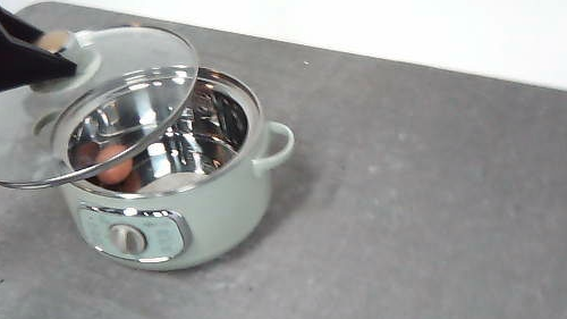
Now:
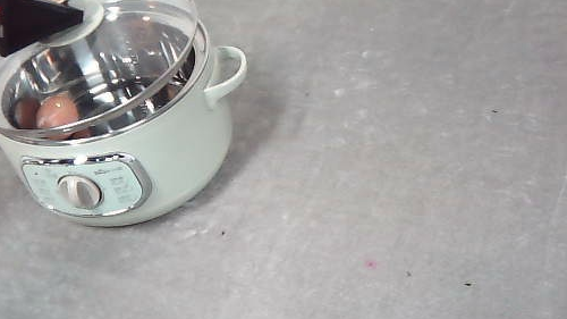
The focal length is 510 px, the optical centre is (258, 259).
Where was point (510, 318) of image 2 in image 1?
out of view
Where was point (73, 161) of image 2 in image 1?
[124, 212]
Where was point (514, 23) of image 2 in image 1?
[544, 125]
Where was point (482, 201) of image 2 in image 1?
[497, 293]
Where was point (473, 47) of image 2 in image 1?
[503, 143]
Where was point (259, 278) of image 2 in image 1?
out of view
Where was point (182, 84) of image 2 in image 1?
[232, 149]
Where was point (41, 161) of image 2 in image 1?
[96, 208]
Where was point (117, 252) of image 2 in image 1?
[150, 294]
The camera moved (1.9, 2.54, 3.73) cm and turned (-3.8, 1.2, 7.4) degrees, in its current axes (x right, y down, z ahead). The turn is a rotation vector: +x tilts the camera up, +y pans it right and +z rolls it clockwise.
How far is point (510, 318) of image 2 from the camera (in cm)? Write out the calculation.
In image 1: out of view, so can't triangulate
Depth by eye ≈ 44.7 cm
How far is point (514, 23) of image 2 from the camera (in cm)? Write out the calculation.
In image 1: (544, 125)
Lens distortion: small
Without the rotation = (544, 125) rotated by (3.8, -1.2, -7.4) degrees = (514, 54)
Shift in y = 54 - 23 = 31 px
Pixels from centre = 54 - 259 = -205 px
Depth = (focal length · move down - pixels from centre · move ahead) / shift = (510 · 2.54 - (-205) · 3.73) / 31 = (1295.4 - (-764.65)) / 31 = 2060.05 / 31 = 66.5 cm
